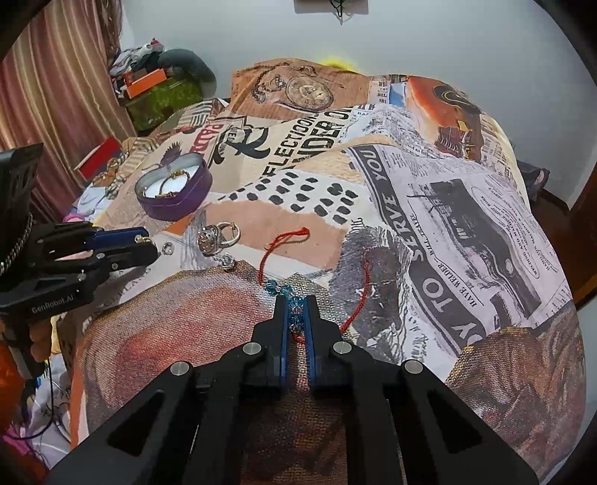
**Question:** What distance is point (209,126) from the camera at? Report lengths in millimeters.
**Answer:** roughly 357 mm

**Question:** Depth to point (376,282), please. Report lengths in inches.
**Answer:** roughly 5.1 in

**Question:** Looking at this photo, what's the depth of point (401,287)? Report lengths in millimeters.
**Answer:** roughly 131 mm

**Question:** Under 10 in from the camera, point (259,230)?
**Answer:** yes

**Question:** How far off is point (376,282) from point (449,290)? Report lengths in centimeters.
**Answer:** roughly 5.4 cm

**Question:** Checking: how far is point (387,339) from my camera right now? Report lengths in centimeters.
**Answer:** roughly 10.5 cm

